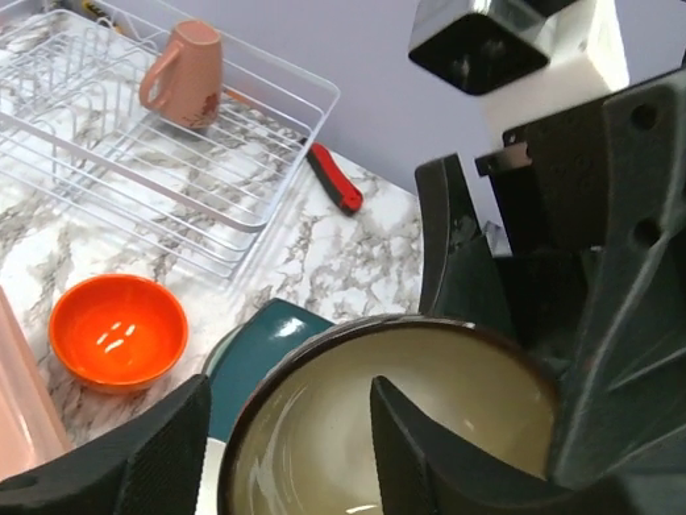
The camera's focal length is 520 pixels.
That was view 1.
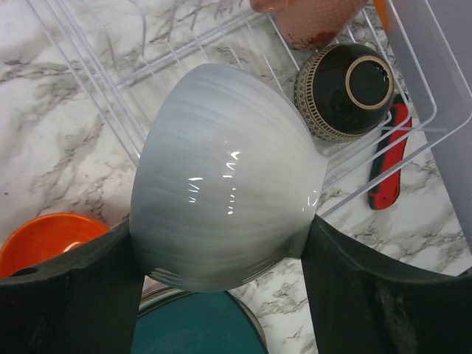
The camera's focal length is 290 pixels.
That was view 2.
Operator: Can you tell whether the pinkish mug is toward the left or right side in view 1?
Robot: left
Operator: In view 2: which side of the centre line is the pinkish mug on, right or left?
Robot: right
